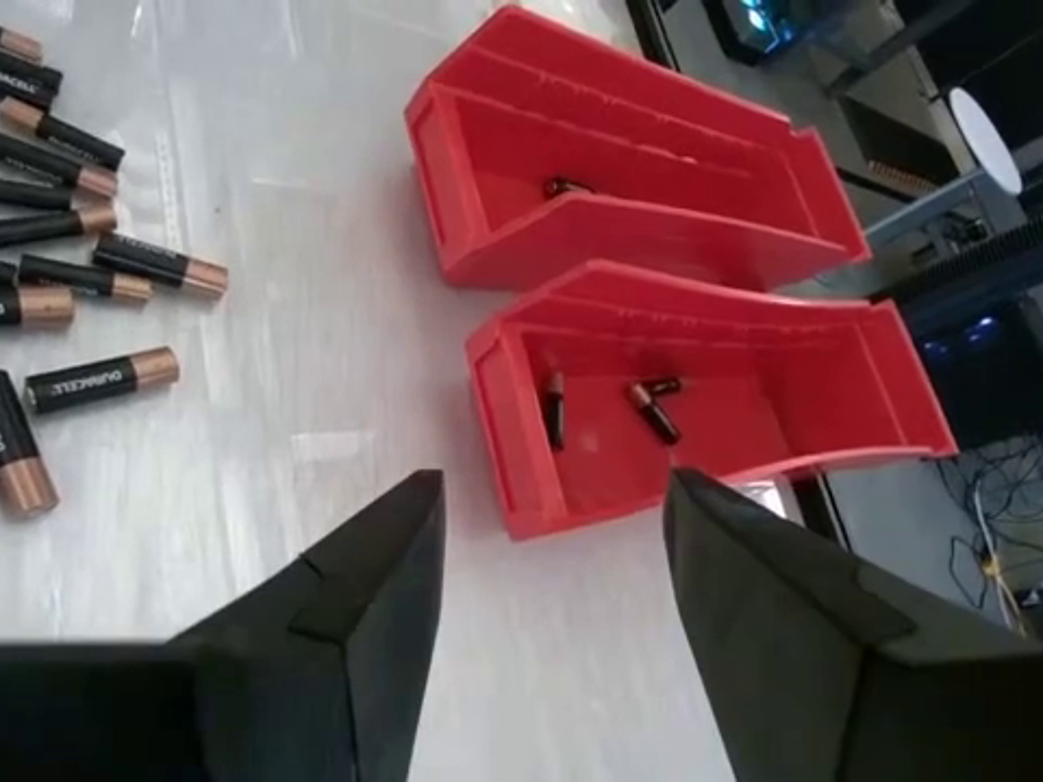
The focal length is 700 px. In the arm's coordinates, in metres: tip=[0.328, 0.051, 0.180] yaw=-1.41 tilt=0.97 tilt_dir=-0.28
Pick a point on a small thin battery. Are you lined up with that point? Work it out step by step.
Small thin battery: pixel (64, 389)
Going straight down, the gripper lands at: (247, 645)
Error right in the picture ≈ -0.078 m
Error up in the picture ≈ 0.074 m
Picture right, in the arm's axes = (cos(yaw), sin(yaw)) = (cos(-1.41), sin(-1.41)) = (0.160, -0.987)
Picture up, in the arm's axes = (-sin(yaw), cos(yaw)) = (0.987, 0.160)
Move = error right × picture right + error up × picture up = -0.078 × (0.160, -0.987) + 0.074 × (0.987, 0.160) = (0.061, 0.089) m
Goal = tip + move = (0.328, 0.051) + (0.061, 0.089) = (0.389, 0.140) m
Length of the move = √(0.061² + 0.089²) = 0.108 m
Lined up (within 0.02 m)? 0.108 ≥ 0.02, so no
